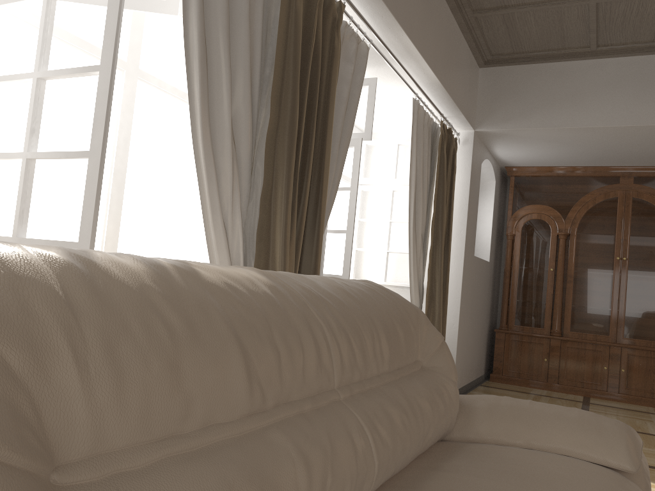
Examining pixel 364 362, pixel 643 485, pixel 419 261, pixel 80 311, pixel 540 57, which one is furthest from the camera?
pixel 540 57

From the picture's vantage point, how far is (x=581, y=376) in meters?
5.62

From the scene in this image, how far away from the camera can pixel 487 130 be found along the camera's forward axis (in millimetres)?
4872

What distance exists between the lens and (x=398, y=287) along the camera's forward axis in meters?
4.98

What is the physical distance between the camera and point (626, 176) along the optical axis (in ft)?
18.5

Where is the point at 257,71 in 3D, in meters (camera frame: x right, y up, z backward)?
(-0.27, 0.67, -2.17)

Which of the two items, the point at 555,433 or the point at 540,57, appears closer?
the point at 555,433

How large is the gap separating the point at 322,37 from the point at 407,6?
2.81 feet

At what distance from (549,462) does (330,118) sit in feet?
5.50

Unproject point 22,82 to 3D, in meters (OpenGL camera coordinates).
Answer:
(-1.05, 0.56, -1.96)

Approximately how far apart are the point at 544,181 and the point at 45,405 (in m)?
6.06

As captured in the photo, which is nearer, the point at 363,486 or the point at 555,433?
the point at 363,486

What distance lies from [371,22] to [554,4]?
1554 mm

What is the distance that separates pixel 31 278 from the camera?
0.64m

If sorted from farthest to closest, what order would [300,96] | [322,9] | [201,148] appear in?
[322,9], [300,96], [201,148]

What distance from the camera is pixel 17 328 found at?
564mm

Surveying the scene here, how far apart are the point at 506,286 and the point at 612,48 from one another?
2568mm

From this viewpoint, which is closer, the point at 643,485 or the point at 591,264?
the point at 643,485

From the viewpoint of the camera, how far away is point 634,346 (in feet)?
17.8

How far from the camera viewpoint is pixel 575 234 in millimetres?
5798

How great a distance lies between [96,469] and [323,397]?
1.72ft

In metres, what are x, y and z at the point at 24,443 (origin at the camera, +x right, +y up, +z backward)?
(-0.27, -0.18, -0.51)

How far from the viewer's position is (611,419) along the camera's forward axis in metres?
1.70
